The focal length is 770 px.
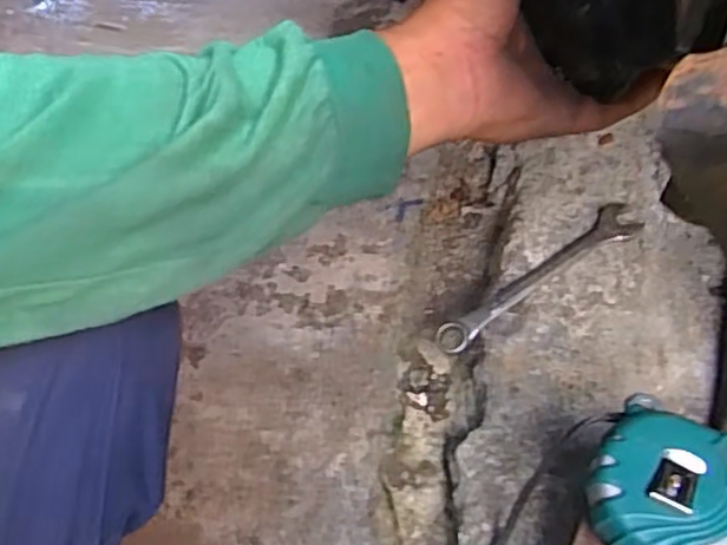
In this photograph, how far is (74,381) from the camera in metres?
0.301

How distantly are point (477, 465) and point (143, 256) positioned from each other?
343 mm

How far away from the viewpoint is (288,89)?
1.014ft

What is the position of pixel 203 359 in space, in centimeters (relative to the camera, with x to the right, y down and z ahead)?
(-13.3, 7.2, 64.3)

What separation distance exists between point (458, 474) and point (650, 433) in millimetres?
154

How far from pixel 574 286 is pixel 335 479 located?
24.3 centimetres

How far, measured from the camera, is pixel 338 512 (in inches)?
22.26

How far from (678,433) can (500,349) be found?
0.165 meters

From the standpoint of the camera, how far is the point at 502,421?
566 millimetres

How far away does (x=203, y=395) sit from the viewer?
2.050 feet

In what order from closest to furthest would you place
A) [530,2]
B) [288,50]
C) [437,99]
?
[288,50] < [437,99] < [530,2]

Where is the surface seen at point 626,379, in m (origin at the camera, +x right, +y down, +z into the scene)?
(0.195, 0.079, 0.574)

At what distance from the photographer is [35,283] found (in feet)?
0.876

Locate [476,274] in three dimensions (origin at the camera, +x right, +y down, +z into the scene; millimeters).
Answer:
(99, 2, 678)

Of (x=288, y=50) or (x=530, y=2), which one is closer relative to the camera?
(x=288, y=50)

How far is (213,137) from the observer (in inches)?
11.35

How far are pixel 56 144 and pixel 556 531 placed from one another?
0.404 m

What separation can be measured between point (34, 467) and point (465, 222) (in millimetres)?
493

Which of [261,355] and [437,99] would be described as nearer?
[437,99]

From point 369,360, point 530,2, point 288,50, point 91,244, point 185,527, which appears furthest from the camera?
point 369,360

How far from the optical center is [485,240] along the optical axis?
0.701 metres

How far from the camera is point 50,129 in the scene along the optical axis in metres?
0.268

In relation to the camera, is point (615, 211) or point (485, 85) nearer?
point (485, 85)
